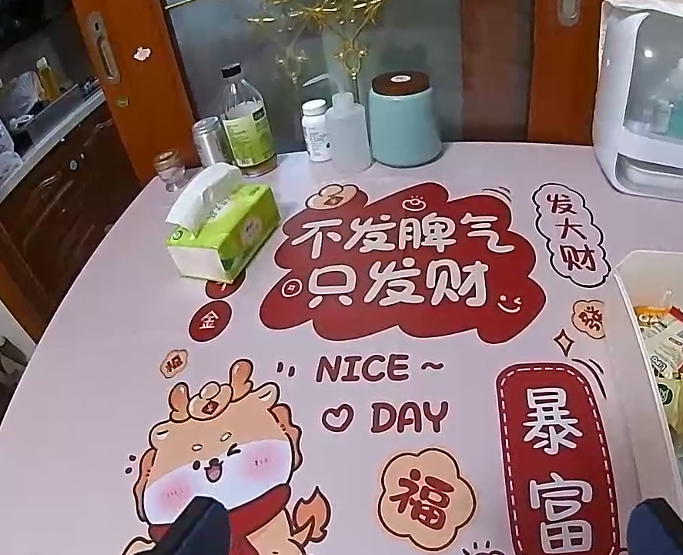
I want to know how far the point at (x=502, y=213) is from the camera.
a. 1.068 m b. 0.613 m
b.
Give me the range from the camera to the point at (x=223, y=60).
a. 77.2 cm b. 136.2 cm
a.
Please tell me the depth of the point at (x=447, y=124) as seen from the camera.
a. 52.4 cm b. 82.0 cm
b.
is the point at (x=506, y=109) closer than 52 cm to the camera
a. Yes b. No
b.
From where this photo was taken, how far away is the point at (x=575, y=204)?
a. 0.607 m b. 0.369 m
a.
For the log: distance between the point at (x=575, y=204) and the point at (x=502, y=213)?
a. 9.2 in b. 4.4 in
b.
